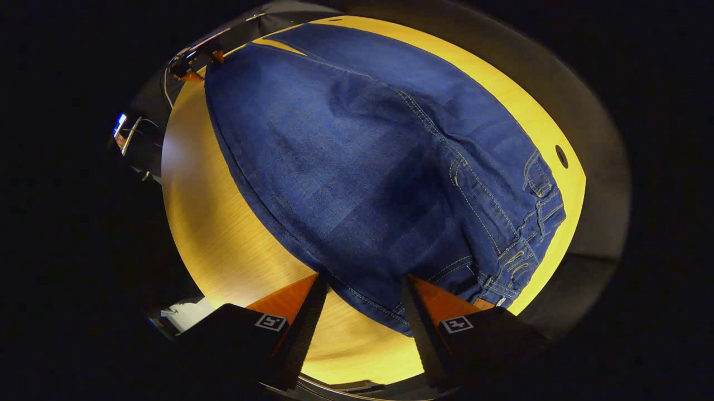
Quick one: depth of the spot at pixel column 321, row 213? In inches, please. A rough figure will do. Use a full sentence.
The camera sees the spot at pixel column 321, row 213 at a depth of 5 inches.
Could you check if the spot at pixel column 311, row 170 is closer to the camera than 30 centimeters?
yes
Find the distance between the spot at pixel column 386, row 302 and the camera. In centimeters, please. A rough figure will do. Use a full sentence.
The spot at pixel column 386, row 302 appears at a camera distance of 12 centimeters.
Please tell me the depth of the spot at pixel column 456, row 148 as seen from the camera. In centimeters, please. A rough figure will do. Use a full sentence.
Measured from the camera, the spot at pixel column 456, row 148 is 13 centimeters away.
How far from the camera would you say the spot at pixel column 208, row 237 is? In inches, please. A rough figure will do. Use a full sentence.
The spot at pixel column 208, row 237 lies at roughly 5 inches from the camera.
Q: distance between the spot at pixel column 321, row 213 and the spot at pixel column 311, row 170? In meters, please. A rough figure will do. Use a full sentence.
The distance of the spot at pixel column 321, row 213 from the spot at pixel column 311, row 170 is about 0.04 meters.
